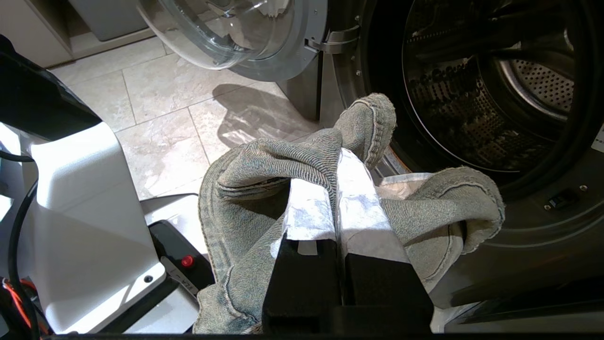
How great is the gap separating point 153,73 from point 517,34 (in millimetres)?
1366

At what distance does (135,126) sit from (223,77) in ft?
1.363

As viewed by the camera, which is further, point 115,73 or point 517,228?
point 115,73

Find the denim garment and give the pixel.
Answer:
[264, 175]

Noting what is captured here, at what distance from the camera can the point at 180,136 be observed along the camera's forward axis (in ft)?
3.894

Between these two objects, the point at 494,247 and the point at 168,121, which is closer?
the point at 494,247

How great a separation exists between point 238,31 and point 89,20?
0.988m

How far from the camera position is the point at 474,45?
0.842m

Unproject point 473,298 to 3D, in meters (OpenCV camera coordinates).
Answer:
(0.377, 0.285, 0.682)

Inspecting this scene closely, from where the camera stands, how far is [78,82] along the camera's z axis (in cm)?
134.2

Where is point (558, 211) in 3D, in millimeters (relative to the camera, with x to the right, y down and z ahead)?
(360, 57, 432)

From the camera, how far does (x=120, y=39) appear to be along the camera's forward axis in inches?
55.63

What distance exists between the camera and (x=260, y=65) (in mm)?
798

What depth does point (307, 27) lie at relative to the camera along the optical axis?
0.645 metres

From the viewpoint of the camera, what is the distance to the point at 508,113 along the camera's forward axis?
34.72 inches

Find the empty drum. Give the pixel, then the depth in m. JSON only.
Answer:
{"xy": [491, 94], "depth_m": 0.911}

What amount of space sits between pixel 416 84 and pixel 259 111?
26.16 inches

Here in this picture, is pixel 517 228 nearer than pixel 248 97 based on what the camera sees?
Yes

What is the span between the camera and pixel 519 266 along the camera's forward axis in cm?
50.7
